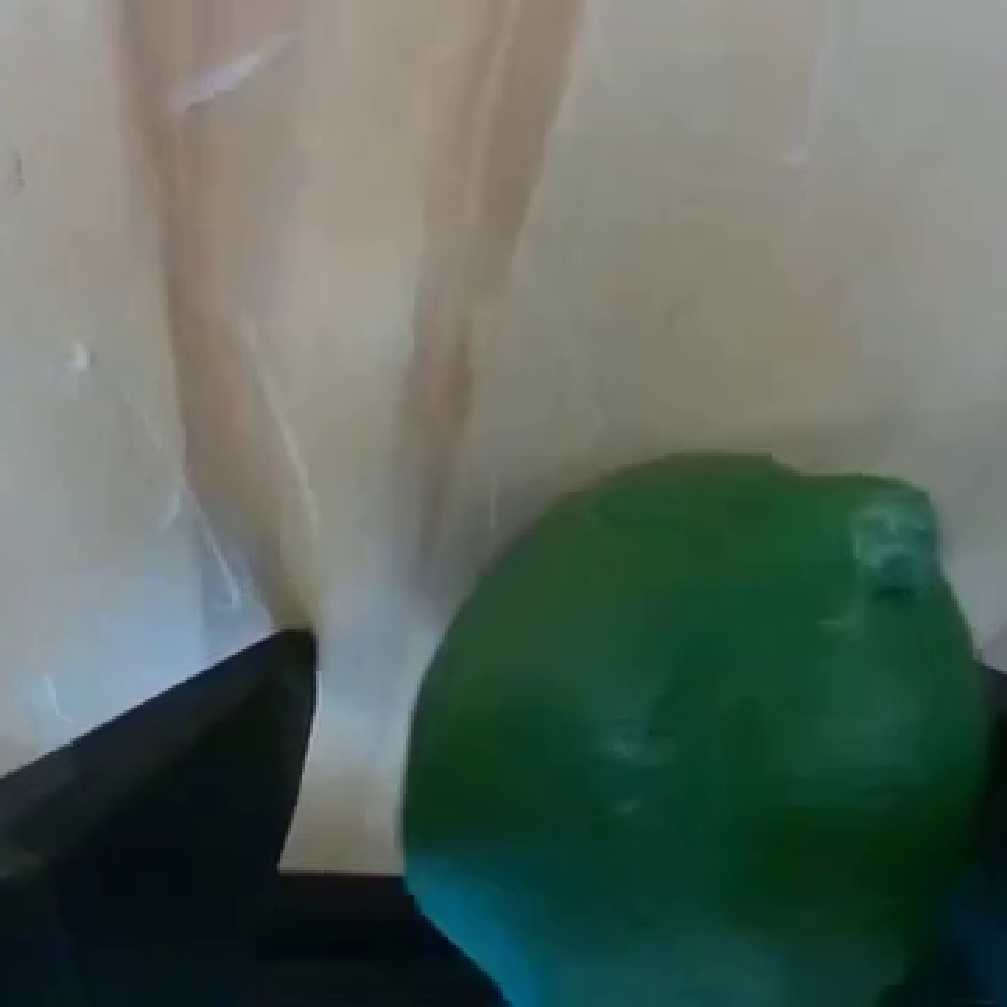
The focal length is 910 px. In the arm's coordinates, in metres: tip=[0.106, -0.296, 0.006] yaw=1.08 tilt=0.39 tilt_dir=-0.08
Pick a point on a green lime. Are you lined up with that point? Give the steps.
Green lime: at (697, 734)
Where the gripper would land: (595, 669)
Offset right in the picture ≈ 0.001 m
Offset up in the picture ≈ 0.023 m, ignoring height (the point only appears below the landing spot because of the viewpoint)
Picture right, in the arm's axes = (cos(yaw), sin(yaw)) = (cos(1.08), sin(1.08)) = (0.471, 0.882)
Picture up, in the arm's axes = (-sin(yaw), cos(yaw)) = (-0.882, 0.471)
Move = offset right * picture right + offset up * picture up = 0.001 * (0.471, 0.882) + 0.023 * (-0.882, 0.471) = (-0.020, 0.012) m
Goal = tip + move = (0.106, -0.296) + (-0.020, 0.012) = (0.086, -0.284) m
Length of the move = sqrt((-0.020)^2 + 0.012^2) = 0.023 m
Lined up (within 0.02 m)? 0.023 >= 0.02, so no
